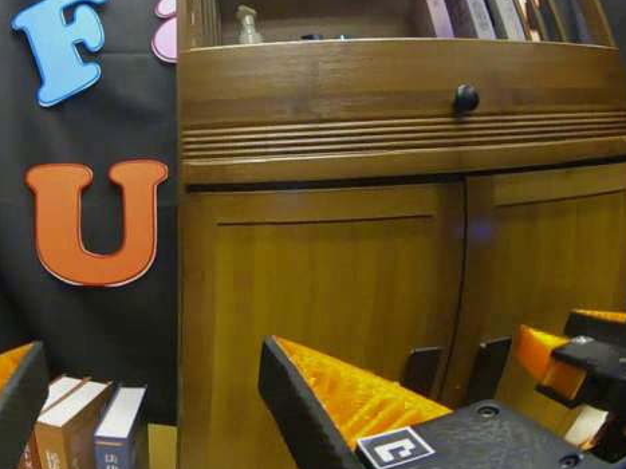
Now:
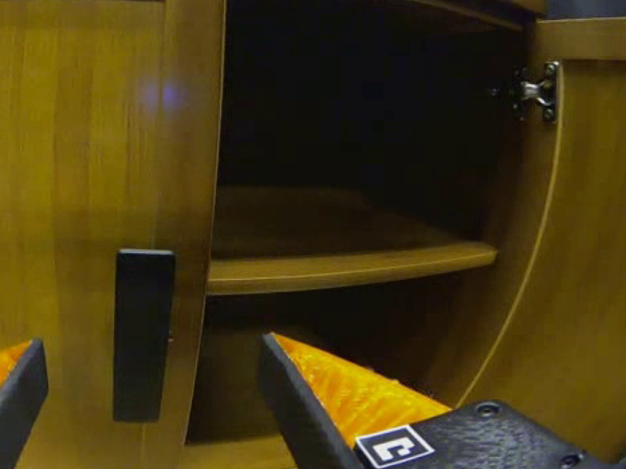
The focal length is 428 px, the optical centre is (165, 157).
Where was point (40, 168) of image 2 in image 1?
[365, 315]
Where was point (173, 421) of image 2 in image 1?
hidden
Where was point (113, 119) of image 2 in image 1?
[406, 284]
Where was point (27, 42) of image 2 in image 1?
[361, 246]
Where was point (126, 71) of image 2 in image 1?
[414, 257]
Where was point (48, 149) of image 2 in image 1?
[371, 304]
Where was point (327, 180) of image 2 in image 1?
hidden
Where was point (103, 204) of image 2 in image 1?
[397, 331]
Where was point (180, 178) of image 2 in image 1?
[438, 311]
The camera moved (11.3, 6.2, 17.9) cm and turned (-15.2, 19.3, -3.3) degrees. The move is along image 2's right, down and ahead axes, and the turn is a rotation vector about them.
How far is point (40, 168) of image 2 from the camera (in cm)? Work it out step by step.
Same point in image 1: (365, 315)
Lens distortion: too large to triangulate
Depth: about 21.9 cm
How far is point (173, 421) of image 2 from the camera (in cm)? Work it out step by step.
Same point in image 1: hidden, so can't triangulate
Depth: about 27.2 cm
